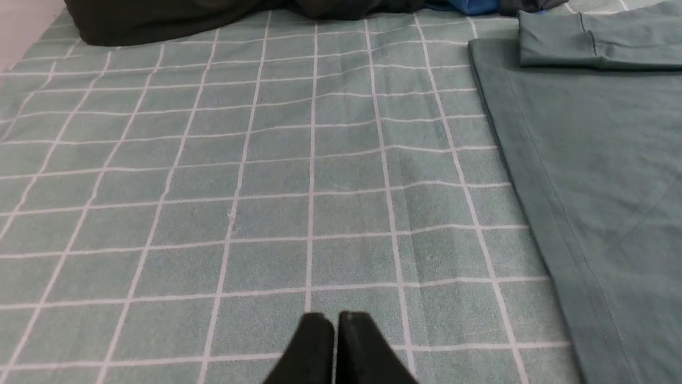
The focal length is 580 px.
What is the distance between the camera and the spot at pixel (x=415, y=98)?
A: 10.9 inches
B: 17.4 inches
Answer: B: 17.4 inches
Let me know the depth of the spot at pixel (x=286, y=334).
A: 15.3 inches
B: 30.5 inches
C: 21.6 inches
D: 10.8 inches
Answer: D: 10.8 inches
how far between the spot at pixel (x=527, y=142) and the spot at pixel (x=338, y=126)
A: 7.6 inches
B: 11.4 inches
C: 17.0 inches
D: 5.1 inches
Answer: D: 5.1 inches
Let me know the depth of the spot at pixel (x=527, y=142).
A: 30.3 inches
B: 15.2 inches
Answer: B: 15.2 inches
So is the spot at pixel (x=174, y=261) further from the camera than 8 inches, would you say?
A: No
B: Yes
Answer: B: Yes
does the spot at pixel (x=275, y=260) exceed 6 inches in distance from the camera
A: Yes
B: No
Answer: A: Yes
Quick one: the spot at pixel (x=174, y=310) or the spot at pixel (x=338, y=126), which is farther out from the camera?
A: the spot at pixel (x=174, y=310)
B: the spot at pixel (x=338, y=126)
Answer: B: the spot at pixel (x=338, y=126)
